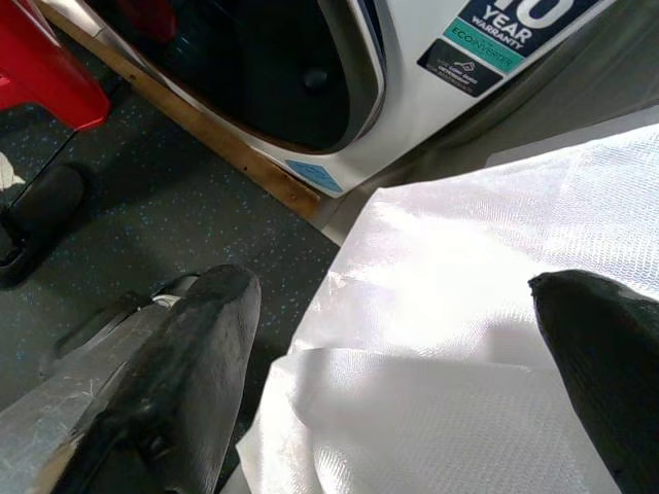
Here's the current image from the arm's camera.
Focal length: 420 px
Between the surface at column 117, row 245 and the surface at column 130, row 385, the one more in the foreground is the surface at column 130, row 385.
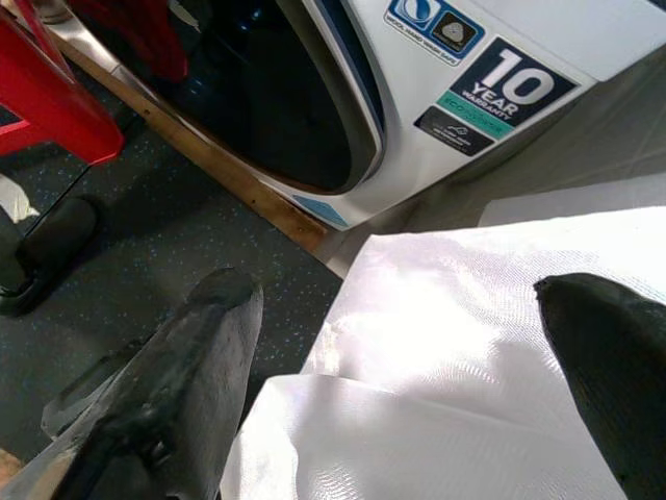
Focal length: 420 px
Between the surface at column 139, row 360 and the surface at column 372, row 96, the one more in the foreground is the surface at column 139, row 360.
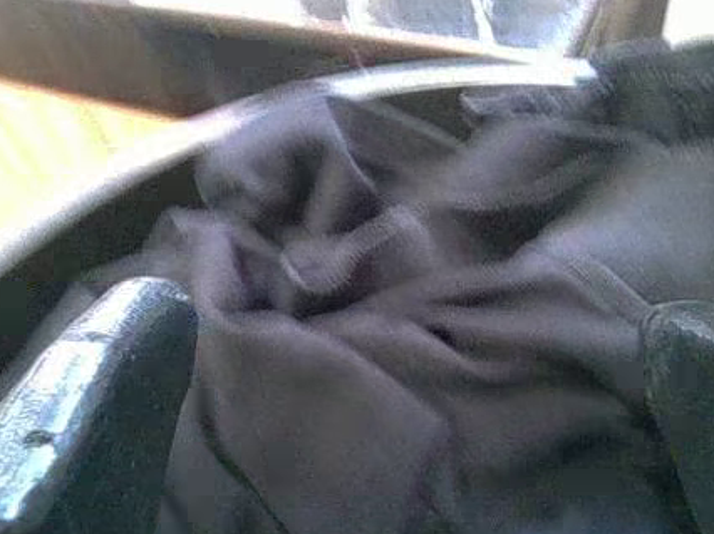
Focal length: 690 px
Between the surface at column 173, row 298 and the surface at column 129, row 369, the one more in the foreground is the surface at column 129, row 369.
